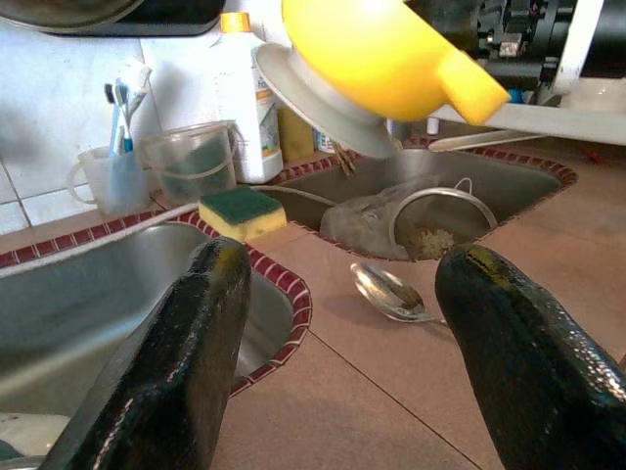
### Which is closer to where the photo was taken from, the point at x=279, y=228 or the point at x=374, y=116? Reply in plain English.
Going with the point at x=374, y=116.

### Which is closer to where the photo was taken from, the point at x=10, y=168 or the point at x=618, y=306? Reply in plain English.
Going with the point at x=618, y=306.

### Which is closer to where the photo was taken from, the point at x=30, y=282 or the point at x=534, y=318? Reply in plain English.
Going with the point at x=534, y=318.

